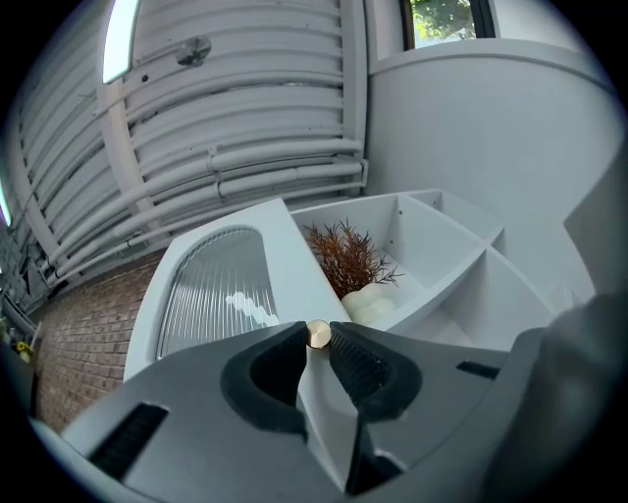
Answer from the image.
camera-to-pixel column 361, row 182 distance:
107.8 cm.
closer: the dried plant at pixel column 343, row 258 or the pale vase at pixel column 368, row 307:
The pale vase.
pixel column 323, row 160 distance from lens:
124.2 cm.
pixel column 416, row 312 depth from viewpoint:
16.8 cm.
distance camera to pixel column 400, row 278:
48.5 cm.
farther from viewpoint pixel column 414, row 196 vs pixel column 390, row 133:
Pixel column 390, row 133.
